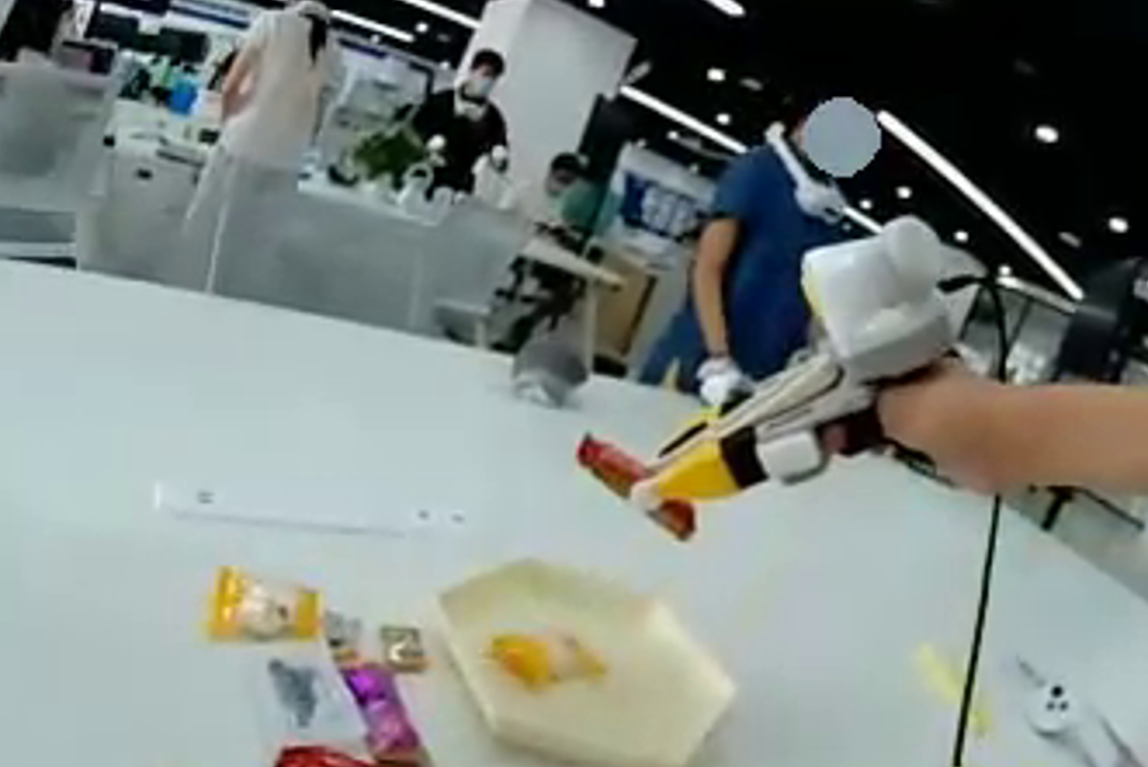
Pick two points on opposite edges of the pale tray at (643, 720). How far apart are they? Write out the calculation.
Actual size ≈ 20.2 cm
Opposite edges: (443, 623), (720, 715)
Size in pixels = √((720 − 443)² + (715 − 623)²) = 292 px
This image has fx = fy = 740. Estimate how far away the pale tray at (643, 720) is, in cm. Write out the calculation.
Depth = focal length × actual size ÷ size in pixels = 740 × 20.2 ÷ 292 = 51.2 cm
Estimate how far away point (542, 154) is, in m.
5.028
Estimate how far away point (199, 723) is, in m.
0.313
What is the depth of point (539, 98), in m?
4.922
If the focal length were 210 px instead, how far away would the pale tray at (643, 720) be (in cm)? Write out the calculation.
Depth = focal length × actual size ÷ size in pixels = 210 × 20.2 ÷ 292 = 14.5 cm
